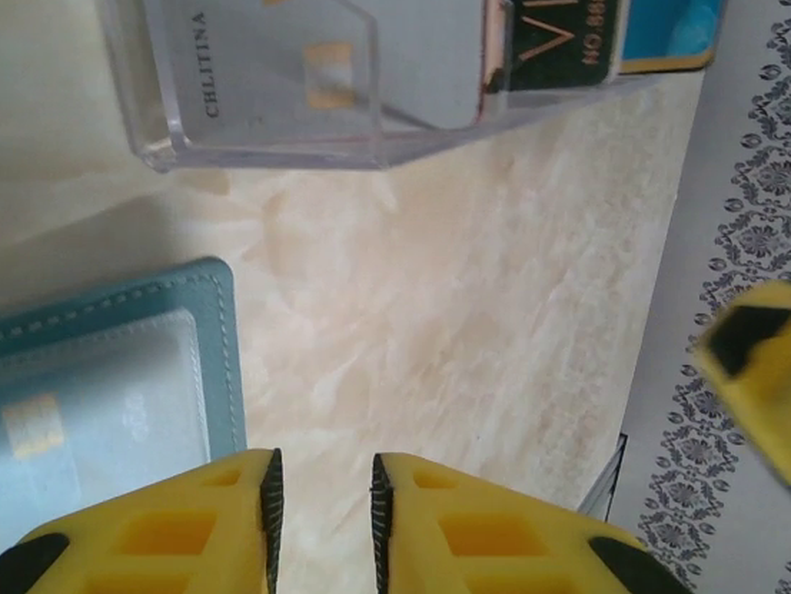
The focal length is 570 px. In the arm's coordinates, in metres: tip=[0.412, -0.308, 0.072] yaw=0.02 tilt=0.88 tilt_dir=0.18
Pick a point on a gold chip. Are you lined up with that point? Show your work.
Gold chip: at (35, 428)
Where the gripper would land, going straight down: (184, 396)
Gap right in the image ≈ -0.028 m
Gap up in the image ≈ 0.005 m, after correcting for the viewing angle (in raw pixels, the point is below the landing spot)
Image right, in the arm's axes = (cos(yaw), sin(yaw)) = (cos(0.02), sin(0.02)) = (1.000, 0.020)
Image up, in the arm's axes = (-sin(yaw), cos(yaw)) = (-0.020, 1.000)
Move = gap right × image right + gap up × image up = -0.028 × (1.000, 0.020) + 0.005 × (-0.020, 1.000) = (-0.028, 0.004) m
Goal = tip + move = (0.412, -0.308) + (-0.028, 0.004) = (0.384, -0.304) m
Length of the move = √((-0.028)² + 0.004²) = 0.028 m
Lined up (within 0.02 m)? 0.028 ≥ 0.02, so no
